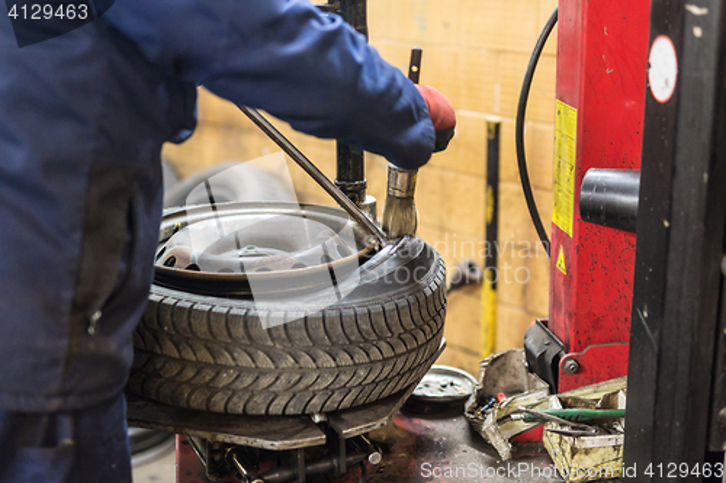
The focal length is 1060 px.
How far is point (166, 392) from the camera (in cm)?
185.8
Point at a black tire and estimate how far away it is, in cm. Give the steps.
Location: (298, 348)
Endpoints: (132, 372), (443, 316)
Size in pixels = √((443 - 132)² + (372 - 316)²) = 316 px
True size ≈ 55.1 cm
Depth = focal length · true size / size in pixels = 1060 · 55.1 / 316 = 184.8 cm
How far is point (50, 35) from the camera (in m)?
1.551
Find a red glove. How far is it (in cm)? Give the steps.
Location: (439, 115)
Endpoints: (430, 87), (447, 144)
Size in pixels = √((447 - 430)² + (144 - 87)²) = 59 px
True size ≈ 11.0 cm
Depth = focal length · true size / size in pixels = 1060 · 11.0 / 59 = 197.6 cm
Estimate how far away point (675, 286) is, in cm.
154.4
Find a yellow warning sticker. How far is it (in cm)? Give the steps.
Location: (565, 167)
Endpoints: (564, 231), (567, 105)
Size in pixels = √((567 - 564)² + (231 - 105)²) = 126 px
True size ≈ 25.5 cm
Depth = focal length · true size / size in pixels = 1060 · 25.5 / 126 = 214.5 cm
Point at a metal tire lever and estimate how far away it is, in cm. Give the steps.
Location: (315, 174)
Endpoints: (237, 105), (386, 242)
Size in pixels = √((386 - 237)² + (242 - 105)²) = 202 px
True size ≈ 39.8 cm
Depth = focal length · true size / size in pixels = 1060 · 39.8 / 202 = 208.9 cm
